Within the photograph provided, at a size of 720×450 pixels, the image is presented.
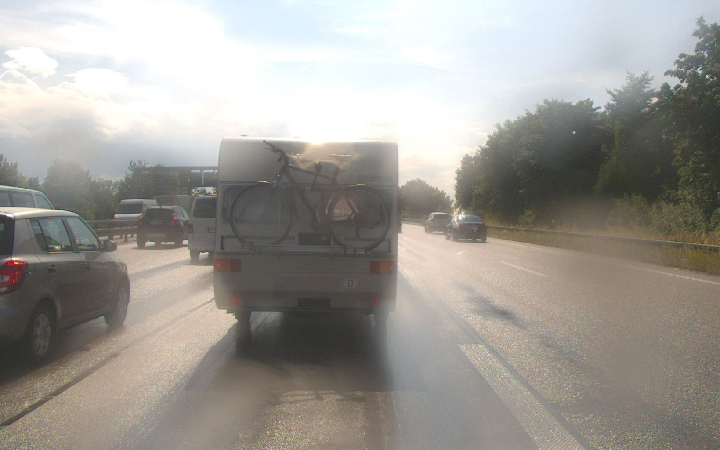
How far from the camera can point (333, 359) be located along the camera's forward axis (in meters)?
8.15

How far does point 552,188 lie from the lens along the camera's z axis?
49.3 m

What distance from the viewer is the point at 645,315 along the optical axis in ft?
35.8

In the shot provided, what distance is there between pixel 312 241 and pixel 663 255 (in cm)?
1865

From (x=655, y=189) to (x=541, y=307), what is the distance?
3102 centimetres

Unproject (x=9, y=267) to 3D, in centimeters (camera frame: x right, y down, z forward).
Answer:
(-314, 37, 643)

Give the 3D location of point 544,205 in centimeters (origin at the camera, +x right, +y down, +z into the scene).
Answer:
(1354, -137, 5171)

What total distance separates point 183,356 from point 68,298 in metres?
1.32

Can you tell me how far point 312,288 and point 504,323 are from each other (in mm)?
3211

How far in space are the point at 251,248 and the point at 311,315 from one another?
1.26 meters

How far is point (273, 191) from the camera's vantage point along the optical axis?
783cm

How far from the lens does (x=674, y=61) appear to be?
89.1ft

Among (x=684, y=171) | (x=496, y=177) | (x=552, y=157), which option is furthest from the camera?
(x=496, y=177)

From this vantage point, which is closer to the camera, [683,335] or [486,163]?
[683,335]

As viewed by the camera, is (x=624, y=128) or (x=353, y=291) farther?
(x=624, y=128)

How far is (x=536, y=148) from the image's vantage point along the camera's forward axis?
47650mm

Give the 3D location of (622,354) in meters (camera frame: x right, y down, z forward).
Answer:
(2.90, 1.37, 7.82)

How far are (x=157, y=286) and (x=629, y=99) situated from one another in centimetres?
3523

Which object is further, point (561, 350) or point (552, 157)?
point (552, 157)

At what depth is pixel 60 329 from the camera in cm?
738

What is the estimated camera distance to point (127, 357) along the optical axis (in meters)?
7.50

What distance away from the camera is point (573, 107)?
46060 mm

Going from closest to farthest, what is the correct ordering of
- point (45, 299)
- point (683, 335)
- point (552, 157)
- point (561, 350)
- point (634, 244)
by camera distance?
point (45, 299)
point (561, 350)
point (683, 335)
point (634, 244)
point (552, 157)
